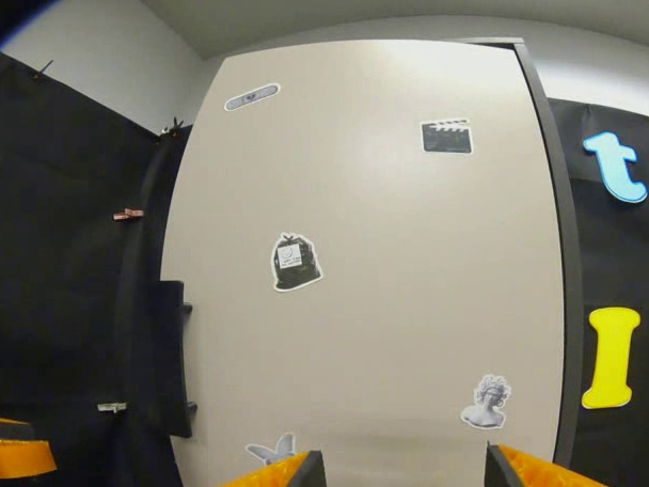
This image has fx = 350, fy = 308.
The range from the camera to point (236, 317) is 27.3 centimetres.
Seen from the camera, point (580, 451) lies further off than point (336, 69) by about 14.2 centimetres.
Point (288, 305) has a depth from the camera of 26.3 centimetres.
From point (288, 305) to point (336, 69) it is 28.0 centimetres.
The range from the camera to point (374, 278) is 25.1 centimetres.
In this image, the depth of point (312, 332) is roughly 25.2 centimetres.
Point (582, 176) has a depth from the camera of 67.3 centimetres.
